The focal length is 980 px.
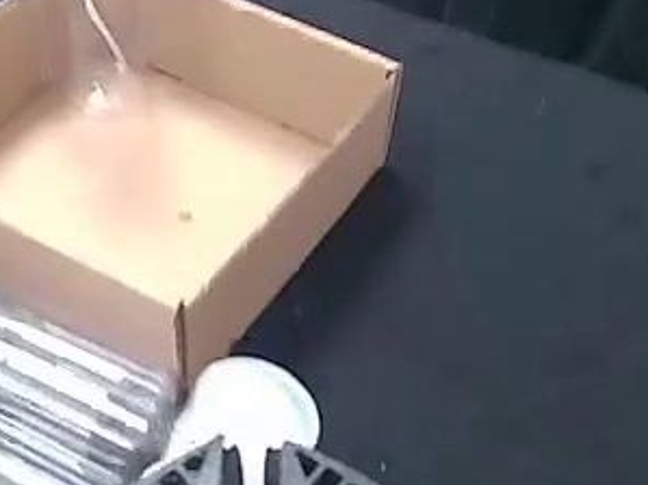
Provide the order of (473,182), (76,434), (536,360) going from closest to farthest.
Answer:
1. (76,434)
2. (536,360)
3. (473,182)

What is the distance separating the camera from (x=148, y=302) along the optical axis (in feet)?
0.920

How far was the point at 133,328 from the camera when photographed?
0.290 metres

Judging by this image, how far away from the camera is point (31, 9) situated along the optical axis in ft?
1.232

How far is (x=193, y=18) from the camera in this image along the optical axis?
14.98 inches

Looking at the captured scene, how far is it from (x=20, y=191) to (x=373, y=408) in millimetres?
155

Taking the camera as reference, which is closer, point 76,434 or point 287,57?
point 76,434

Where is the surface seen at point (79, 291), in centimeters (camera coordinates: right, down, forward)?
(-7.3, 1.5, 29.1)

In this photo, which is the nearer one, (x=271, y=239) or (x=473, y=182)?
(x=271, y=239)

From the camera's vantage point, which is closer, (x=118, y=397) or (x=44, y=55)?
(x=118, y=397)

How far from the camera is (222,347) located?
1.044ft

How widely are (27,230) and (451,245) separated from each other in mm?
156

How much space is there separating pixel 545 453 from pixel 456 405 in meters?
0.032

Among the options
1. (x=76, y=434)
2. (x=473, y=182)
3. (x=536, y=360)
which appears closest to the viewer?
(x=76, y=434)

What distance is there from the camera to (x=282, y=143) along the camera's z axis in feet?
1.280

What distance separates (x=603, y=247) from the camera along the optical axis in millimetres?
369

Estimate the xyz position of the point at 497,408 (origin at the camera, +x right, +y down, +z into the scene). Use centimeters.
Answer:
(5.7, 5.5, 32.0)

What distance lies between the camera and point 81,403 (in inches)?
11.39

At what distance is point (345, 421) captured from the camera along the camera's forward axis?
31.3 centimetres

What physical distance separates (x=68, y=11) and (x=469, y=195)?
168 mm

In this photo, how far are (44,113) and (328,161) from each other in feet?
0.433

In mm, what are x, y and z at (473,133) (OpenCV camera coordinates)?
(62, -45, 407)

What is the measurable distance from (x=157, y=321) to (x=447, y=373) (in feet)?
0.336
